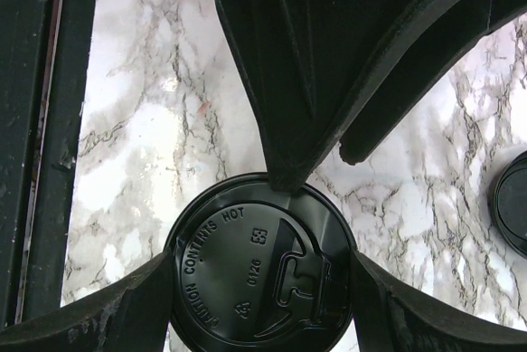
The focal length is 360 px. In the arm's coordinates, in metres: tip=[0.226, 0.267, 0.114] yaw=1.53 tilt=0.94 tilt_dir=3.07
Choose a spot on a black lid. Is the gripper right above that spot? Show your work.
Black lid: pixel (262, 309)
Where the gripper would land: (261, 263)
Gap right in the picture ≈ 0.000 m
Gap up in the picture ≈ -0.019 m
Picture right, in the arm's axes = (cos(yaw), sin(yaw)) = (cos(1.53), sin(1.53)) = (0.041, 0.999)
Picture up, in the arm's axes = (-sin(yaw), cos(yaw)) = (-0.999, 0.041)
Move = gap right × picture right + gap up × picture up = 0.000 × (0.041, 0.999) + (-0.019) × (-0.999, 0.041) = (0.019, -0.001) m
Target = tip + move = (0.226, 0.267) + (0.019, -0.001) = (0.245, 0.266) m
Length of the move = √(0.019² + (-0.001)²) = 0.019 m
Lined up (within 0.02 m)? 0.019 < 0.02, so yes
